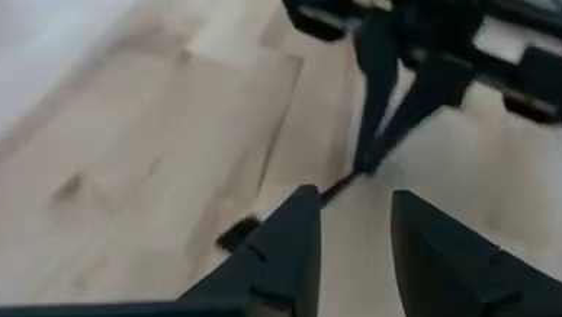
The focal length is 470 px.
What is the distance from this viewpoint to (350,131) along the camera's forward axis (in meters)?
0.317

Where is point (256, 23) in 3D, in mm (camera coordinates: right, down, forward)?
(-21, -119, 412)

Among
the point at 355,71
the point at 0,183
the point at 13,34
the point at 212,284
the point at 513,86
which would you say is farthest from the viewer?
the point at 355,71

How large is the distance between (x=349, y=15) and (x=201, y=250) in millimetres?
169

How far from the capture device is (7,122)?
0.253m

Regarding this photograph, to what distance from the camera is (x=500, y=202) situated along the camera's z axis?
11.56 inches

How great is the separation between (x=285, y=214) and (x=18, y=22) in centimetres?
31.4

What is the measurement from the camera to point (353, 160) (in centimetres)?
27.3

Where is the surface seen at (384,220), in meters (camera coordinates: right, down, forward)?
(0.057, 0.034, 0.259)

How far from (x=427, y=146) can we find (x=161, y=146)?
0.589ft

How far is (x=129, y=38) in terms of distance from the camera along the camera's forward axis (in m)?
0.345

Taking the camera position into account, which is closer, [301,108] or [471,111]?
[301,108]

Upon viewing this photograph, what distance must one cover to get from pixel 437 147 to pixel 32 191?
9.75 inches

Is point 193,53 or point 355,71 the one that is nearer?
point 193,53

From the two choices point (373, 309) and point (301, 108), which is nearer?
point (373, 309)

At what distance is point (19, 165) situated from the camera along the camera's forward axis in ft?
0.764

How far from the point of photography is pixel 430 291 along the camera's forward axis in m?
0.078

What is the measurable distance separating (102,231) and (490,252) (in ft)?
0.594

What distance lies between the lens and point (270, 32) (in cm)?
40.6

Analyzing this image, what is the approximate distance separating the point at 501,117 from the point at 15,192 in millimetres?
351

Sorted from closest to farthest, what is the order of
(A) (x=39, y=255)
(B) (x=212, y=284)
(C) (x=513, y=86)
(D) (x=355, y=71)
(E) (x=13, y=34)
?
(B) (x=212, y=284) → (A) (x=39, y=255) → (C) (x=513, y=86) → (E) (x=13, y=34) → (D) (x=355, y=71)

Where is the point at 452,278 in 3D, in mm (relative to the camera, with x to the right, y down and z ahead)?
(25, 18, 69)

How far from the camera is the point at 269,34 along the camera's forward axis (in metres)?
0.403
